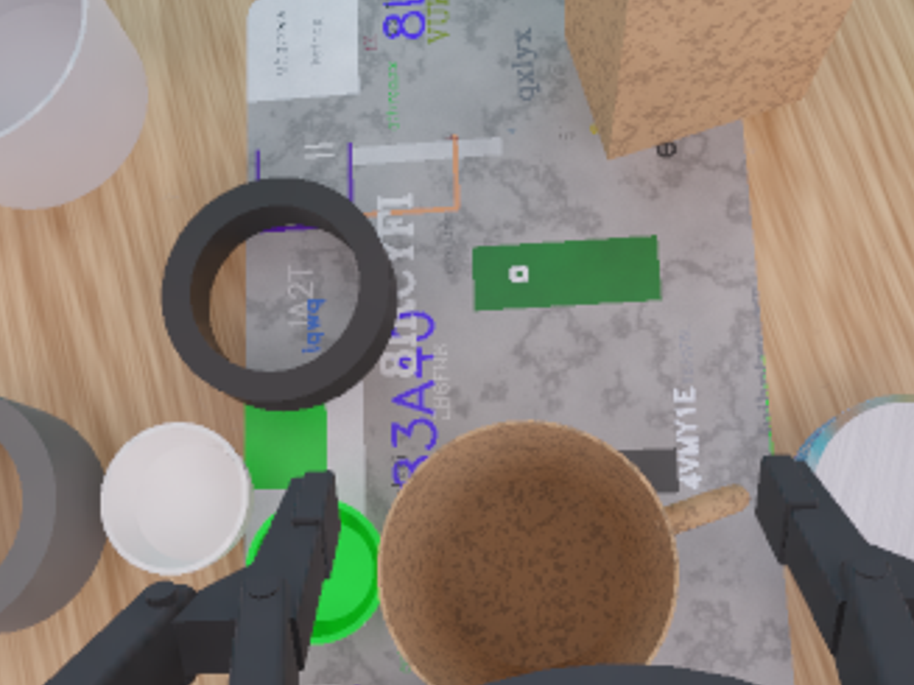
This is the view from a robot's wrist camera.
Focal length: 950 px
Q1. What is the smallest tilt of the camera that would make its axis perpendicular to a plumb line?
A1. 74°

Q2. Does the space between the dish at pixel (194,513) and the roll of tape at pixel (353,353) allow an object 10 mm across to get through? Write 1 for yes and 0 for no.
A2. 1

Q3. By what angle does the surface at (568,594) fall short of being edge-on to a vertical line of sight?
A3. 90°

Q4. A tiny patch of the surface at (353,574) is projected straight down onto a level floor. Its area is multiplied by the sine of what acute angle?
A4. 89°

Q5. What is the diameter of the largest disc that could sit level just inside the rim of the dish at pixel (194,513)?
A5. 60 mm

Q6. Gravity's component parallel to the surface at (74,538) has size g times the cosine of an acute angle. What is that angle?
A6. 0°

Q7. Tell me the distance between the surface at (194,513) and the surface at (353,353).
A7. 103 mm

